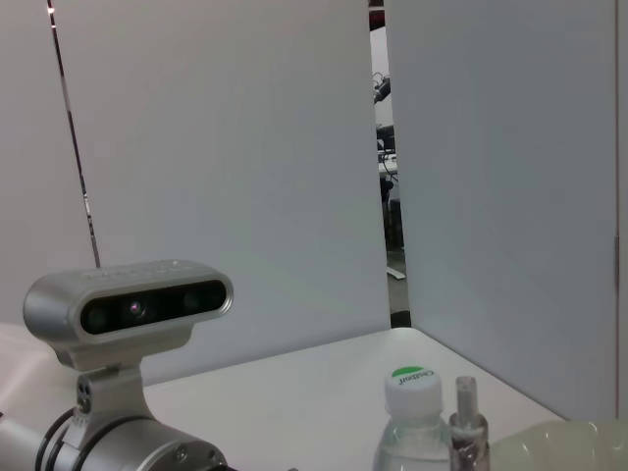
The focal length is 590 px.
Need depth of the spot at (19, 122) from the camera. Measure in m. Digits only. 0.693
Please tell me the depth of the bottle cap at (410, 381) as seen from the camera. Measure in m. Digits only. 0.336
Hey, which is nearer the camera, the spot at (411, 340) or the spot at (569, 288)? spot at (569, 288)
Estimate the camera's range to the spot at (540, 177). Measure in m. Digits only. 0.588
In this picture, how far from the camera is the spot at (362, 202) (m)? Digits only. 0.864
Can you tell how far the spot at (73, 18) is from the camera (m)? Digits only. 0.691
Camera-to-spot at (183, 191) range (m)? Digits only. 0.771
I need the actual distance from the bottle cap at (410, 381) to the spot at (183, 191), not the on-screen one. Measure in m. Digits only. 0.510
